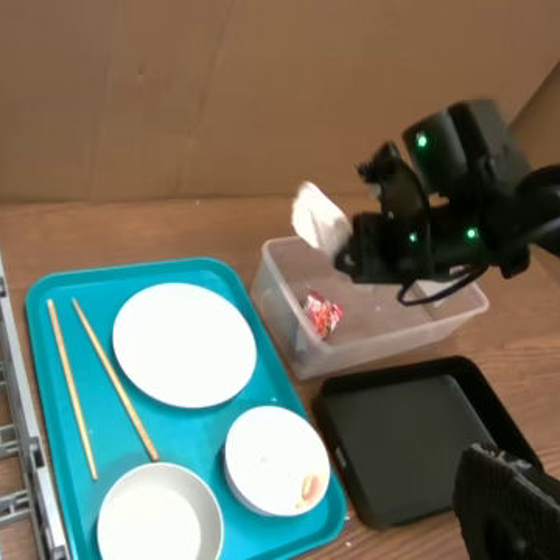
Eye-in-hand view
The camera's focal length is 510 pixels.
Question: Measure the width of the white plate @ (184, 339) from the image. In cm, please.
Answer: 18.5 centimetres

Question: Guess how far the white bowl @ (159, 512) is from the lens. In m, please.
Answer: 0.515 metres

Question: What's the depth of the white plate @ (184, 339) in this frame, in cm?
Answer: 66.4 centimetres

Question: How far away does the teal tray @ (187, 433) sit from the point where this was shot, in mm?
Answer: 590 millimetres

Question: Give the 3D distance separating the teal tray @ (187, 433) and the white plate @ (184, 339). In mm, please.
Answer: 125 millimetres

